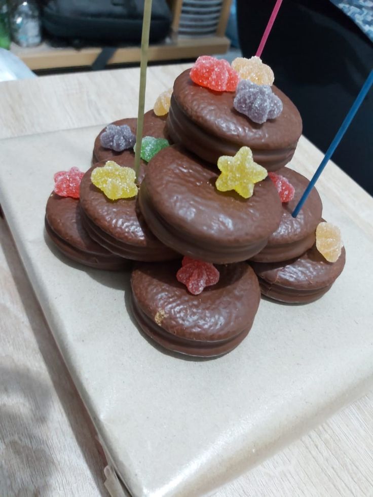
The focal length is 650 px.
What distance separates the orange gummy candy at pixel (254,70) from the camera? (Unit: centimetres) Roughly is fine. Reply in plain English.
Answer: The distance from the camera to the orange gummy candy at pixel (254,70) is 35 centimetres.
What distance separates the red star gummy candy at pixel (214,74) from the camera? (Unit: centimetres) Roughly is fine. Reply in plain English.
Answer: The distance from the camera to the red star gummy candy at pixel (214,74) is 33 centimetres.
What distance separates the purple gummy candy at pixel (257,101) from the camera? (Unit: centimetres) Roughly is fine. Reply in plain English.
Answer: The distance from the camera to the purple gummy candy at pixel (257,101) is 32 centimetres.
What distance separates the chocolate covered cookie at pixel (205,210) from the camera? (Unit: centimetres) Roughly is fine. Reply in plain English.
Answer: The distance from the camera to the chocolate covered cookie at pixel (205,210) is 32 centimetres.
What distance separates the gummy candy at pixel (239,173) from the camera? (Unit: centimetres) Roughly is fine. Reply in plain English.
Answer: The distance from the camera to the gummy candy at pixel (239,173) is 31 centimetres.
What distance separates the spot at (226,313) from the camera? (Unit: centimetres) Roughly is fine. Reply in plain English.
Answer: The distance from the camera to the spot at (226,313) is 35 centimetres.
